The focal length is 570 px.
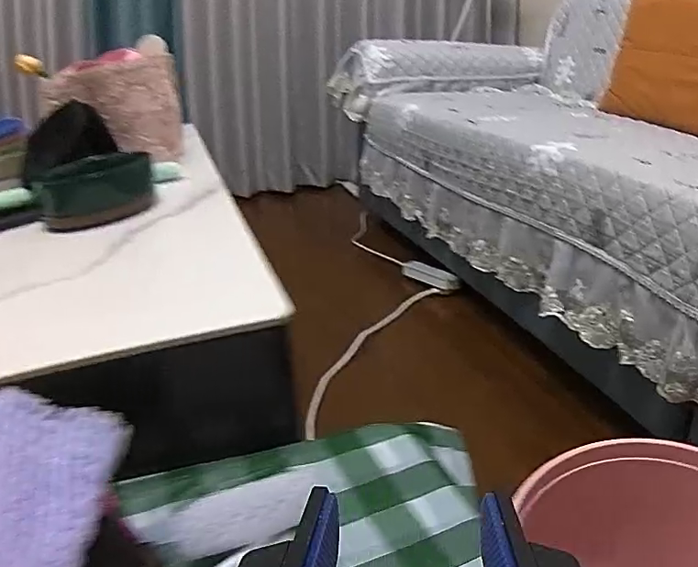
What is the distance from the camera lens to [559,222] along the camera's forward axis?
2.834 ft

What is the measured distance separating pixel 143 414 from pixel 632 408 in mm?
712

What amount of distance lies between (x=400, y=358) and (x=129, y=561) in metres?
0.860

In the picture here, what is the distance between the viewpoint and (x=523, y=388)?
956 mm

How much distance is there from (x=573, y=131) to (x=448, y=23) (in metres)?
1.395

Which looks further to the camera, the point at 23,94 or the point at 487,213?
the point at 23,94

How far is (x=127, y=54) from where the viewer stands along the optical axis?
790 mm

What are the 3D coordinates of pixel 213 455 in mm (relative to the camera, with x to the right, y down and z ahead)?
(-96, 116, 370)

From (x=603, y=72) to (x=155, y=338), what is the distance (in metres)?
1.642

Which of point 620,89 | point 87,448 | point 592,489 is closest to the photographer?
point 87,448

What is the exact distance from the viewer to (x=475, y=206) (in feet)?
3.665

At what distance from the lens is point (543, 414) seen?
0.884 m

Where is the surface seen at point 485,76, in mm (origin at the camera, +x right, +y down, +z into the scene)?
(433, -697, 1752)

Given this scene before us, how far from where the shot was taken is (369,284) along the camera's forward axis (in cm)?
140.2

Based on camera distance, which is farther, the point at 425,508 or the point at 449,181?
the point at 449,181

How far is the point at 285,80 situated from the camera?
2.083 m

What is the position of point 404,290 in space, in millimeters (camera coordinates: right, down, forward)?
(134, 16, 1352)

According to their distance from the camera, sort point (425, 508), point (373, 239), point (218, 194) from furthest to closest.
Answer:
point (373, 239), point (218, 194), point (425, 508)

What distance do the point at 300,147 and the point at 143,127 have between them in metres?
1.457

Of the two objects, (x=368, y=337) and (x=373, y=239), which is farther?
(x=373, y=239)

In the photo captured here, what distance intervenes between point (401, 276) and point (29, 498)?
1.253 metres

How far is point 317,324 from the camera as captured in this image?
1.218 metres

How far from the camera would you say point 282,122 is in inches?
84.77
